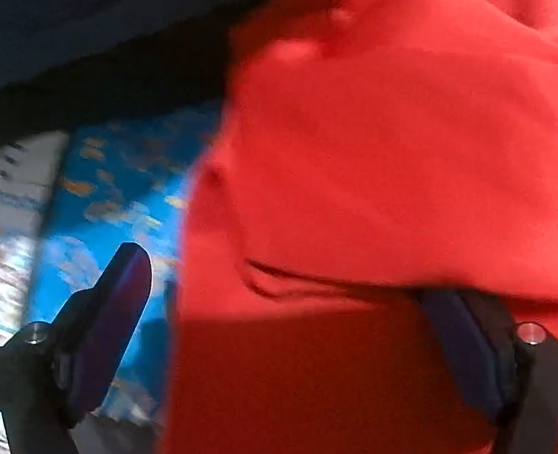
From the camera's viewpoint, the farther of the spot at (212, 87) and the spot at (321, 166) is the spot at (212, 87).
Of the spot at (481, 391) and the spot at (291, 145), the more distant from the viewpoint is the spot at (291, 145).
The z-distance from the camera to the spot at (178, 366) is 14.5 cm.
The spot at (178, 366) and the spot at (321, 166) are 9.0 cm apart.
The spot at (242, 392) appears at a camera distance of 13.2 cm.
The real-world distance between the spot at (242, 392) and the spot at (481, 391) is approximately 8.5 cm.
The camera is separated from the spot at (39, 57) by 12.9 cm.
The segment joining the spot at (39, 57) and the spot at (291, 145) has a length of 10.3 cm.
